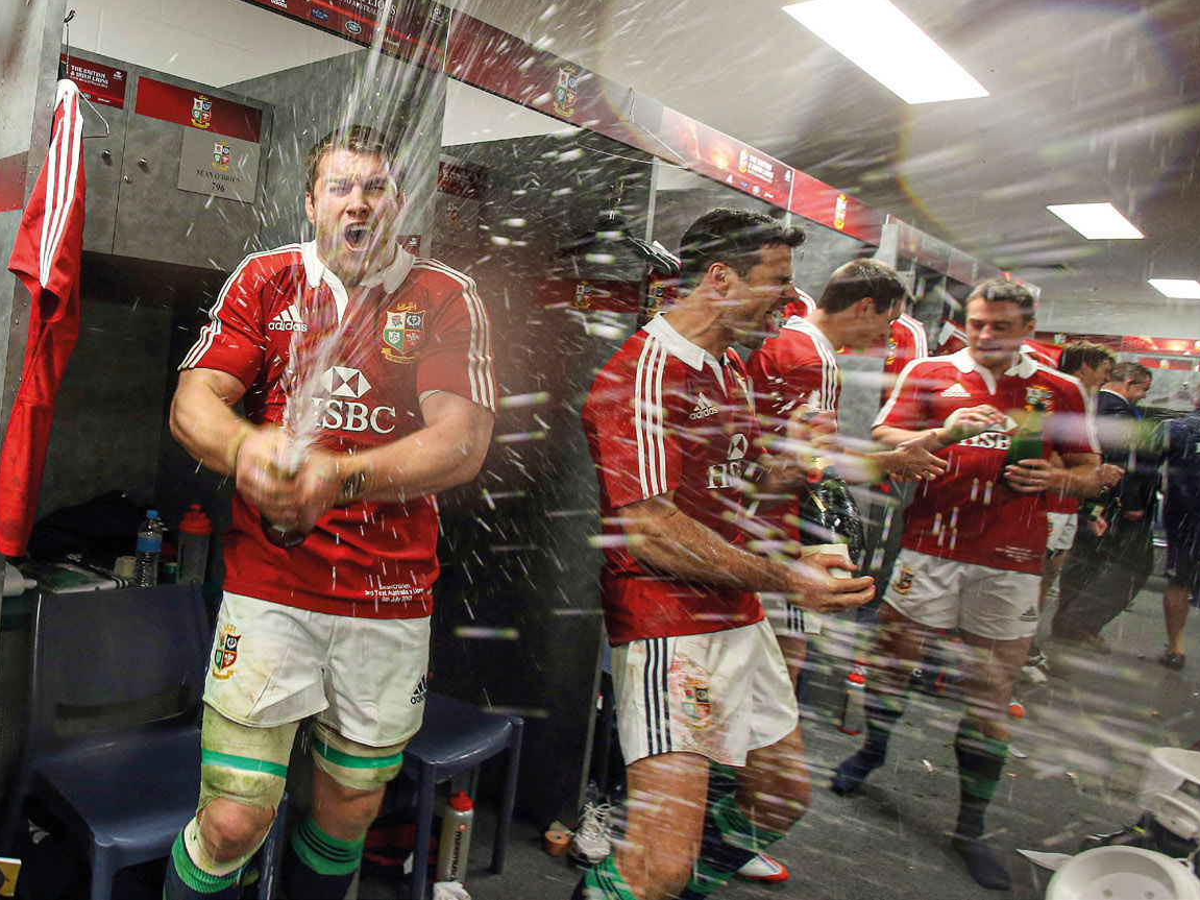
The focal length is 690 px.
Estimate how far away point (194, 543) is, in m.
1.254
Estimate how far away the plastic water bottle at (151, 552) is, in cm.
121.1
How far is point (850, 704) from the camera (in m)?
1.983
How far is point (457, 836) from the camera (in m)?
1.079
